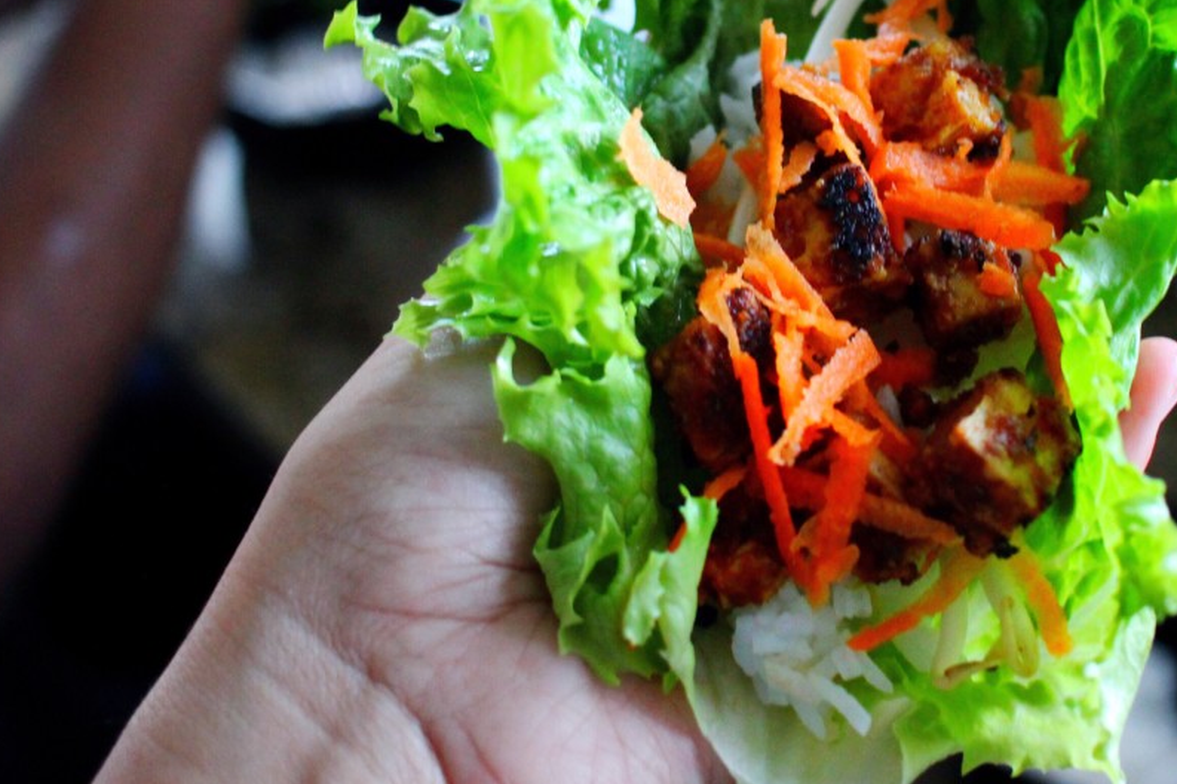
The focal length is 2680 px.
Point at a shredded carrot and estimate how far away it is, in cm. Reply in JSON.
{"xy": [765, 461], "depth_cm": 48.4}
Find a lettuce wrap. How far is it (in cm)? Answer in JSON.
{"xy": [635, 273], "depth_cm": 49.3}
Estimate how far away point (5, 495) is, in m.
0.712
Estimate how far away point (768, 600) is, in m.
0.498
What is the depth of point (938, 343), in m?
0.509
